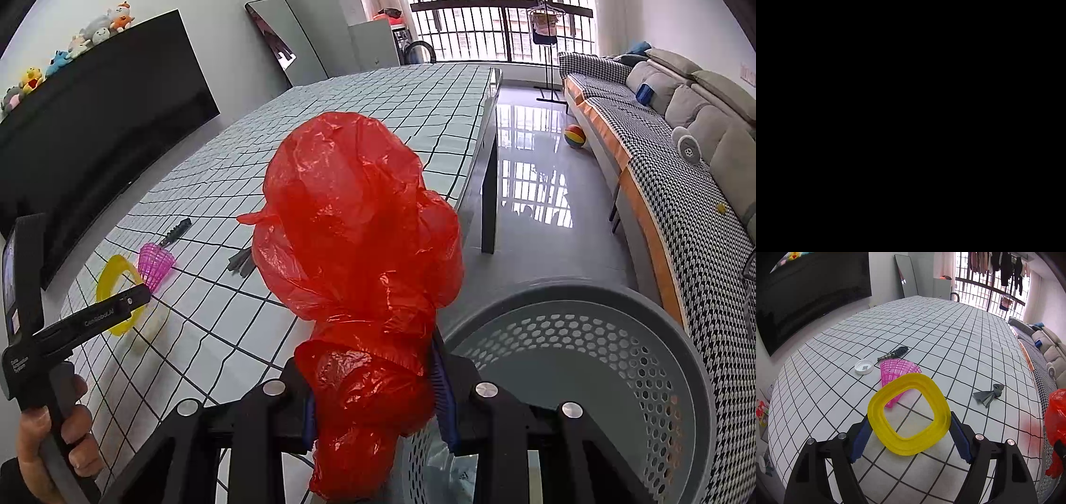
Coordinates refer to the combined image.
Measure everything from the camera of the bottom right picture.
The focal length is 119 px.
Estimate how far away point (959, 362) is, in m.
0.24
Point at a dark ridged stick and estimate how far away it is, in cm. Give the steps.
Location: (896, 353)
Edge pixels: (877, 362), (908, 348)
Apparent size = √((908 - 877)² + (362 - 348)²) = 34 px
True size ≈ 7.5 cm
Depth = focal length · true size / apparent size = 119 · 7.5 / 34 = 26.2 cm
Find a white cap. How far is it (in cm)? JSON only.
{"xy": [864, 367], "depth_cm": 23.2}
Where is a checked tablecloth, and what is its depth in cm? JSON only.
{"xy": [930, 333], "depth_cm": 32.9}
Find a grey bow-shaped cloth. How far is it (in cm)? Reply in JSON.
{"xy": [988, 395], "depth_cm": 17.1}
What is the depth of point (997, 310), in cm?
238.4
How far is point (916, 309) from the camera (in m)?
0.51
